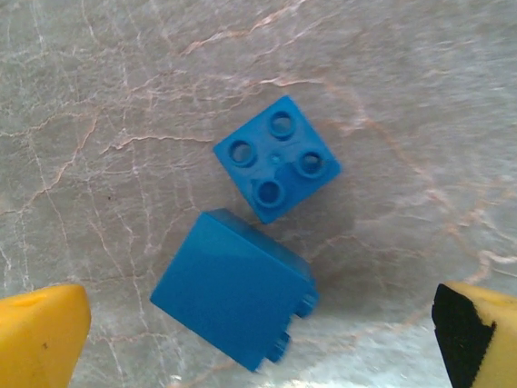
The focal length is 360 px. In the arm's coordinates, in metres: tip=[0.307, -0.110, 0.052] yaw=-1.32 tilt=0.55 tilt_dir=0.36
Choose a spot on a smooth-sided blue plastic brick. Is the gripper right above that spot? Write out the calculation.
Smooth-sided blue plastic brick: pixel (233, 285)
Spot straight below the gripper: (256, 294)
Offset right in the picture: about -0.007 m
Offset up in the picture: about 0.002 m
Picture right, in the arm's axes = (cos(yaw), sin(yaw)) = (cos(-1.32), sin(-1.32)) = (0.248, -0.969)
Picture up, in the arm's axes = (-sin(yaw), cos(yaw)) = (0.969, 0.248)
Move = offset right * picture right + offset up * picture up = -0.007 * (0.248, -0.969) + 0.002 * (0.969, 0.248) = (0.000, 0.007) m
New position = tip + move = (0.307, -0.110) + (0.000, 0.007) = (0.307, -0.103) m
Length of the move = sqrt(0.000^2 + 0.007^2) = 0.007 m
Lined up (within 0.02 m)? 0.007 < 0.02, so yes
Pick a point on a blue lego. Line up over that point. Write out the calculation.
Blue lego: pixel (275, 158)
Spot straight below the gripper: (256, 294)
Offset right in the picture: about 0.006 m
Offset up in the picture: about 0.040 m
Picture right, in the arm's axes = (cos(yaw), sin(yaw)) = (cos(-1.32), sin(-1.32)) = (0.248, -0.969)
Picture up, in the arm's axes = (-sin(yaw), cos(yaw)) = (0.969, 0.248)
Move = offset right * picture right + offset up * picture up = 0.006 * (0.248, -0.969) + 0.040 * (0.969, 0.248) = (0.040, 0.004) m
New position = tip + move = (0.307, -0.110) + (0.040, 0.004) = (0.347, -0.106) m
Length of the move = sqrt(0.040^2 + 0.004^2) = 0.040 m
Lined up already (within 0.02 m)? 0.040 >= 0.02, so no
